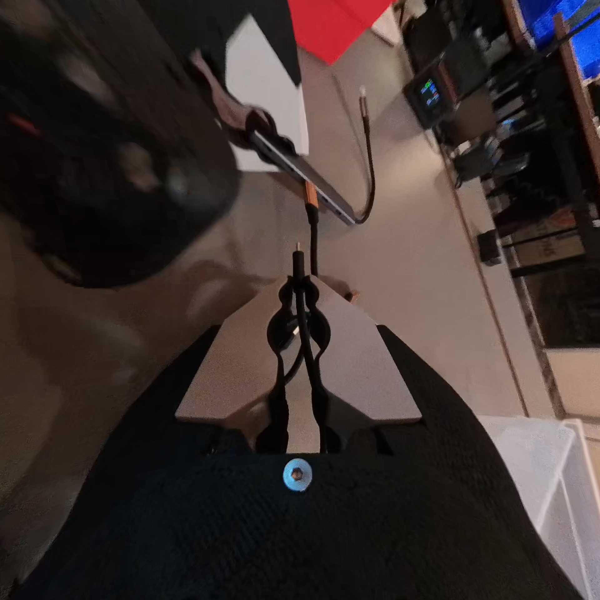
- point (413, 389) camera distance: 2.8 inches
- point (316, 40) to point (116, 346) depth separation: 5.1 inches
- Euclidean distance point (548, 212) to point (462, 136): 57.9 inches
- farther object (point (592, 385) | point (548, 212)): point (592, 385)
- distance from camera to point (13, 457): 4.1 inches
- Euclidean distance point (413, 389) to point (116, 346): 5.6 inches
- point (462, 136) depth from viewpoint: 19.2 inches
